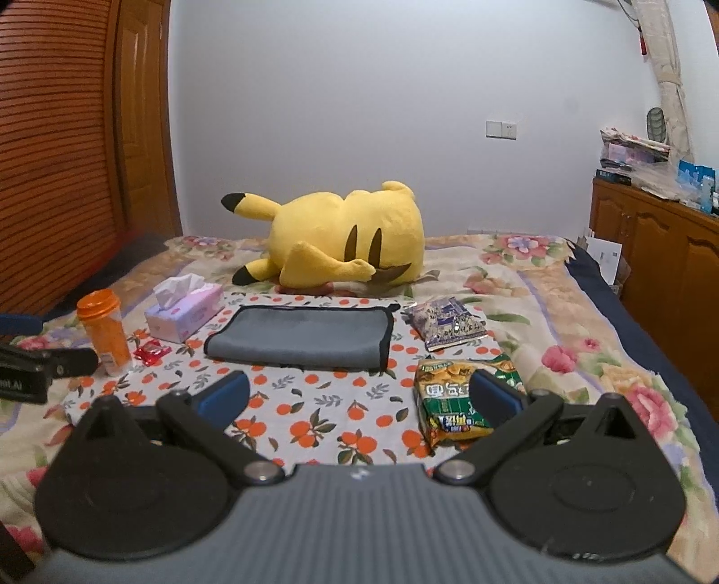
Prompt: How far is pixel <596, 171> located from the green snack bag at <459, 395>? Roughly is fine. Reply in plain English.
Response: Straight line: 6 ft.

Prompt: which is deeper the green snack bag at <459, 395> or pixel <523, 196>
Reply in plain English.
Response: It's pixel <523, 196>.

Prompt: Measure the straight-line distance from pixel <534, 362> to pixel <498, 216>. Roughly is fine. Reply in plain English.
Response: Just about 5 ft.

